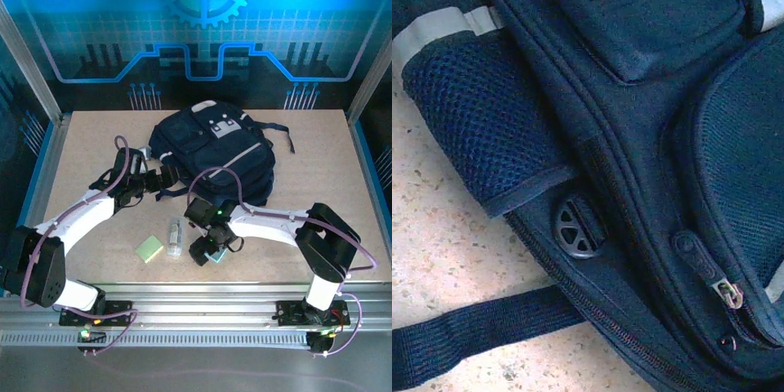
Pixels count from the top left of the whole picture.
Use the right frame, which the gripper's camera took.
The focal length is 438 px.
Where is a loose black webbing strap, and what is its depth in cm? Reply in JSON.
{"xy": [450, 338], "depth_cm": 21.1}
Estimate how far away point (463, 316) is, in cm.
21.8
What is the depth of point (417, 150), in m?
0.224
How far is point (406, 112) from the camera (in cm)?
22.4
